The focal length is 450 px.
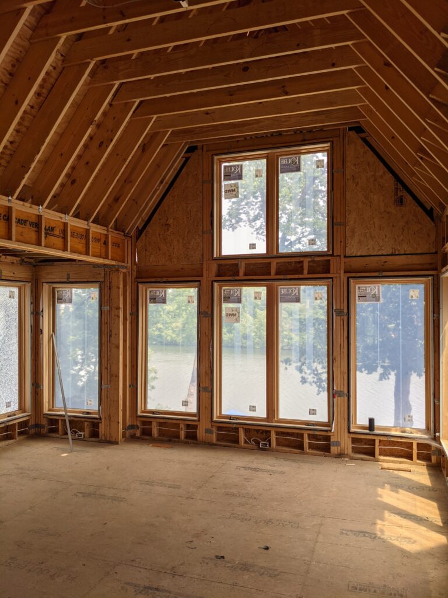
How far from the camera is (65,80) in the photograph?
4742mm

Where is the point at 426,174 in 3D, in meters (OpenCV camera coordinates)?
(2.41, -1.48, 5.40)

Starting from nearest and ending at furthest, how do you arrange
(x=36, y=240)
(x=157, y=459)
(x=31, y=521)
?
(x=31, y=521) < (x=36, y=240) < (x=157, y=459)

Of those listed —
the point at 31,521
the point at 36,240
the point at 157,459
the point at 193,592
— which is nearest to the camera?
the point at 193,592

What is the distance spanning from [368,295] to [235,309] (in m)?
2.06

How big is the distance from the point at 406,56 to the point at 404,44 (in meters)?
0.53

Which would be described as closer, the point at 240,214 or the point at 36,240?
the point at 36,240

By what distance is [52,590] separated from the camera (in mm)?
3488

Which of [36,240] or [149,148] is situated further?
[149,148]

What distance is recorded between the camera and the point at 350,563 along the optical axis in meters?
3.88

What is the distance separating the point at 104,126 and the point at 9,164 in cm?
130

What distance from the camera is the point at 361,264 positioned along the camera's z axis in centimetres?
671

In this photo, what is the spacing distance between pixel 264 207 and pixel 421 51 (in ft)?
13.5

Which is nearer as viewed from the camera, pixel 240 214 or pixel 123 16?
pixel 123 16

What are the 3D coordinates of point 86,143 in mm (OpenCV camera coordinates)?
(-1768, -1993, 5809)

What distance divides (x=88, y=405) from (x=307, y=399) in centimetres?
367

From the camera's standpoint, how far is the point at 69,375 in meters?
7.84

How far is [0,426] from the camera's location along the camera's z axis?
23.8 ft

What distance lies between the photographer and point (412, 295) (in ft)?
21.3

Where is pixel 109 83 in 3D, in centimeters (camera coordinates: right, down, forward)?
(-124, -235, 495)

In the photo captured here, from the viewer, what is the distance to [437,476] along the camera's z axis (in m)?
5.93

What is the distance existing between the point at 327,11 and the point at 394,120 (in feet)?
5.57

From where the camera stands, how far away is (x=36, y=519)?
15.3 feet
